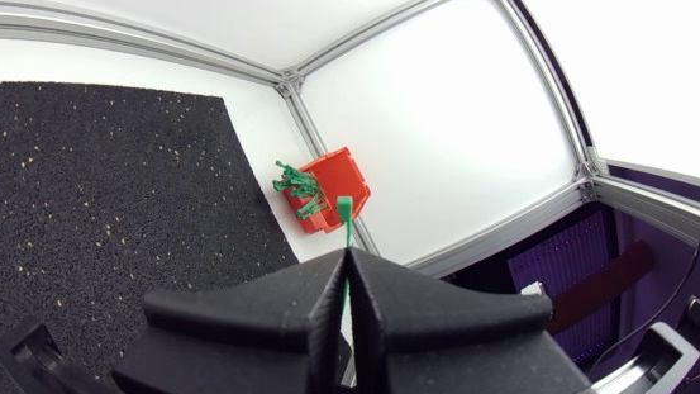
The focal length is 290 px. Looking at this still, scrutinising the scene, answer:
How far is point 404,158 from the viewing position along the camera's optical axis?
836 millimetres

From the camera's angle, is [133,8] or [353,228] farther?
[353,228]

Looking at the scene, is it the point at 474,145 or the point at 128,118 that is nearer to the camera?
the point at 128,118

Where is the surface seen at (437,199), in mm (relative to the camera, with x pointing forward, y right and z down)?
(838, 263, 10)

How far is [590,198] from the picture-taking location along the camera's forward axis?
65.6cm

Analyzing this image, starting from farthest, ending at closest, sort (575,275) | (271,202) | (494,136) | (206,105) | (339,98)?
(575,275) → (339,98) → (494,136) → (271,202) → (206,105)

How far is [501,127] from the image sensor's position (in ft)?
2.442

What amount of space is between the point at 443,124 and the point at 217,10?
25.92 inches

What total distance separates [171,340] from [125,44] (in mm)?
488

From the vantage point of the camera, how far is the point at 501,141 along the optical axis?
75.3 centimetres

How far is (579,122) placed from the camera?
65.6cm

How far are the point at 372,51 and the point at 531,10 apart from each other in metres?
0.508

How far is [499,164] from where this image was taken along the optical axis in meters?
0.769

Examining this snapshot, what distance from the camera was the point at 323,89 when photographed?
33.41 inches

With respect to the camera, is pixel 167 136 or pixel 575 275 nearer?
pixel 167 136

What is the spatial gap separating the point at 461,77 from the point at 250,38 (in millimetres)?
589

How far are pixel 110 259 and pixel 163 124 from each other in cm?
22.0

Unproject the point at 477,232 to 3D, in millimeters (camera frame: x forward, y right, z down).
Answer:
(821, 393, 114)

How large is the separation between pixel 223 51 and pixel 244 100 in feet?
0.435

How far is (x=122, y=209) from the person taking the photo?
0.245 m

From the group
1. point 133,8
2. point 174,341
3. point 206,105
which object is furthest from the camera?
point 206,105

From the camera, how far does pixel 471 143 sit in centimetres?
77.7

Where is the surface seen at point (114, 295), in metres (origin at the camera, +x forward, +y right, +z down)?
(0.199, -0.229, 0.103)
